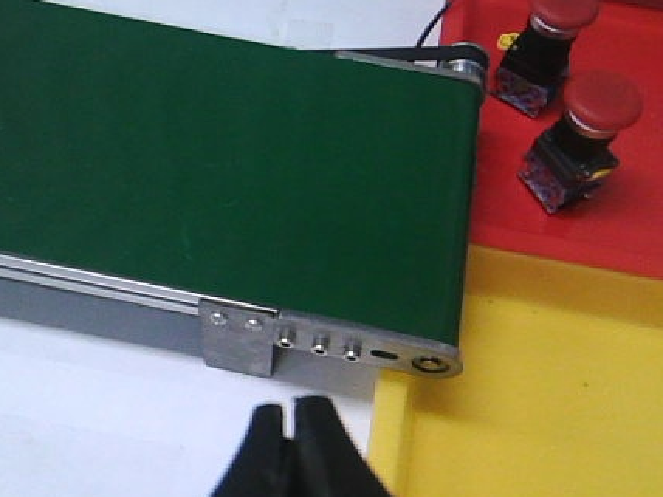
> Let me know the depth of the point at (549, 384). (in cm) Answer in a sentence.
It's about 38.8 centimeters away.
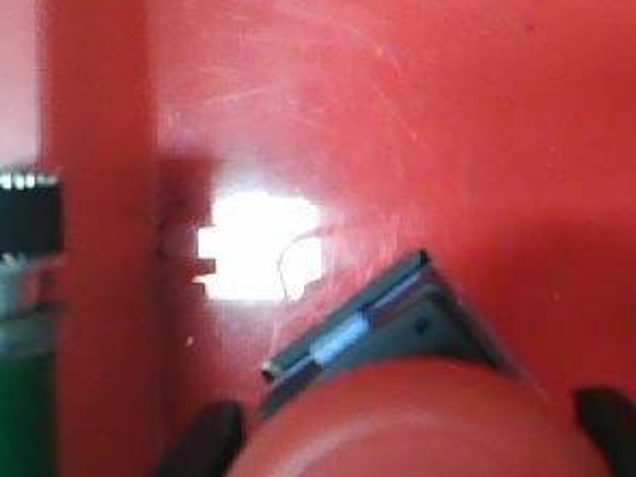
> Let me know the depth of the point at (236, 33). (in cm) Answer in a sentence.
It's about 21.3 centimeters away.
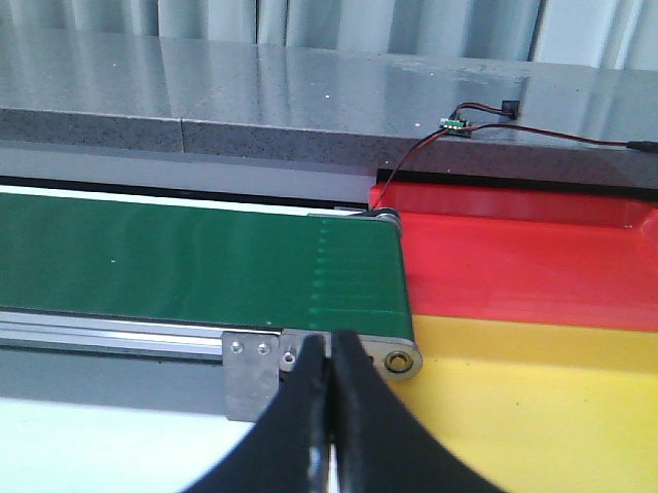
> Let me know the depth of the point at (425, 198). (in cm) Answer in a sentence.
It's about 58.2 centimeters away.
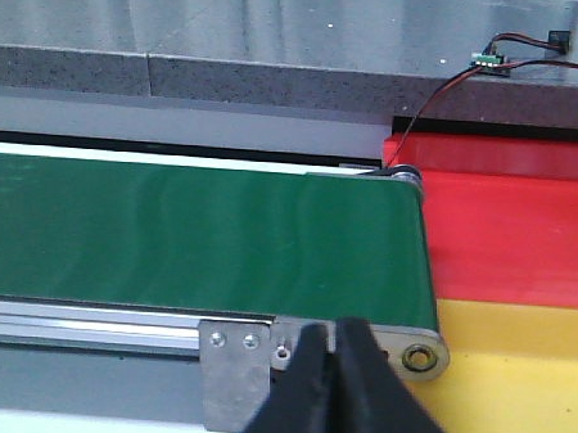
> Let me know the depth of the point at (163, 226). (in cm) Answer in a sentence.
It's about 35.8 centimeters away.
